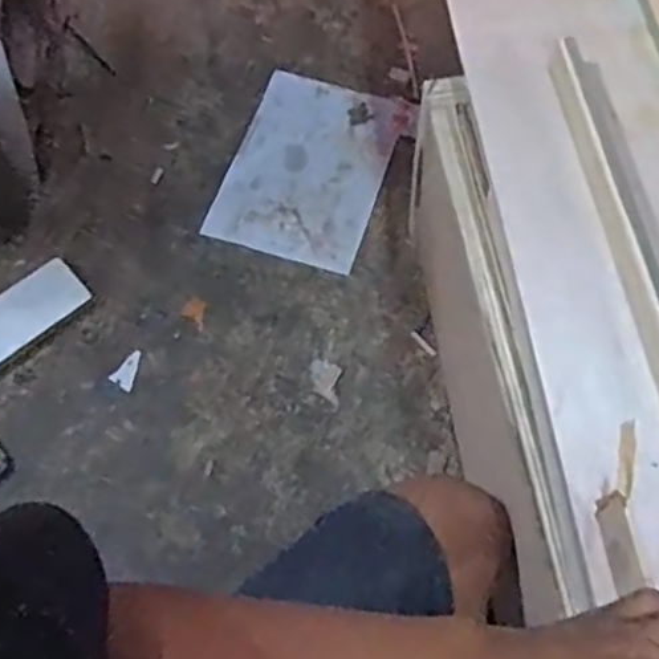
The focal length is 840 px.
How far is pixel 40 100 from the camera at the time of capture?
3.575ft

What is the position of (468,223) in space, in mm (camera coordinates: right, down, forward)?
(127, -97, 752)

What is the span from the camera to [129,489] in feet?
3.08

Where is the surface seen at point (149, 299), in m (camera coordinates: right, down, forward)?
(-0.223, -0.040, 1.048)

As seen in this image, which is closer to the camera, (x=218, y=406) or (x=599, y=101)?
(x=599, y=101)

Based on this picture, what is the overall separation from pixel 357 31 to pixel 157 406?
2.035 ft

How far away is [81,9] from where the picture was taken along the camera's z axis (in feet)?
3.96

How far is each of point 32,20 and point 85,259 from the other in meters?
0.31

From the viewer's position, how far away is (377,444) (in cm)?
96.8

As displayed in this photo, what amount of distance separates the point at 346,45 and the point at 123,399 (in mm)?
597

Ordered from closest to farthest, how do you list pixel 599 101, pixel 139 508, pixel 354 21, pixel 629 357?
pixel 629 357 → pixel 599 101 → pixel 139 508 → pixel 354 21

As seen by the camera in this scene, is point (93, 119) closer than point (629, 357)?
No

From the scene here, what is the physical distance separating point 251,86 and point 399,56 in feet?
0.71

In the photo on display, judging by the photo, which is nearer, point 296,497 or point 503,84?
point 503,84

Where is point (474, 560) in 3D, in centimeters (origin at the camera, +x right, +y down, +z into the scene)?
(12.0, 18.9, 70.5)

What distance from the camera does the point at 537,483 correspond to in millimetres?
659

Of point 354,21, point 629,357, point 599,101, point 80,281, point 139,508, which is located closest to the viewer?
point 629,357

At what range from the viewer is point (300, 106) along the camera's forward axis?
3.769ft

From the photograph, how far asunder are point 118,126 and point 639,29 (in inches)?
26.42

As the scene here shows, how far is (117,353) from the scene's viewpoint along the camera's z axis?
3.341 feet

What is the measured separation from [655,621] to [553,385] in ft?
0.69

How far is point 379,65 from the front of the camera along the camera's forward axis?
1.18 meters

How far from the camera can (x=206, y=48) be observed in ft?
3.90
